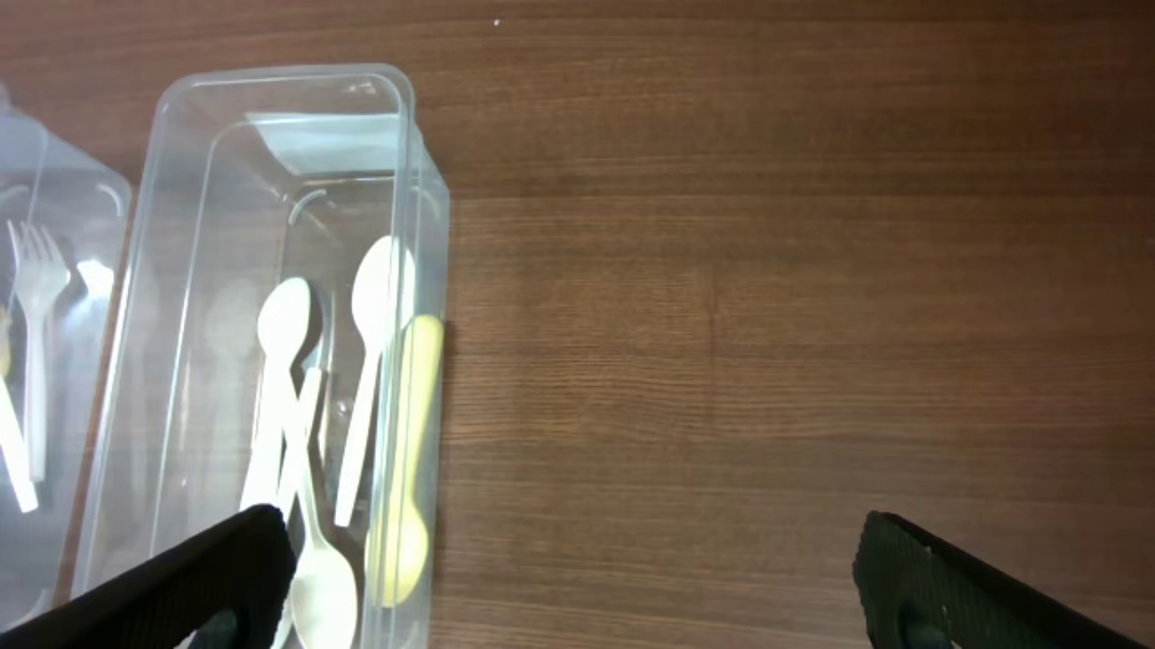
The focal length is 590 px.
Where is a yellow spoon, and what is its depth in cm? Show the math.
Pixel: (406, 538)
Edge pixels: (390, 607), (434, 318)
Size in the image = √((434 - 390)² + (607 - 318)²) = 292 px
Physical size ≈ 15.7 cm
Distance = focal length · physical size / size in the image = 590 · 15.7 / 292 = 31.7 cm
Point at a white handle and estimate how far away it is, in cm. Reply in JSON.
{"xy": [358, 449], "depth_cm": 33.9}
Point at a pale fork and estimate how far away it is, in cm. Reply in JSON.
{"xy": [42, 269], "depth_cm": 38.6}
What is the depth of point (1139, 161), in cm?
34.0
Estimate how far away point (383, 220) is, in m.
0.37
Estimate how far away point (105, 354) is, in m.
0.37
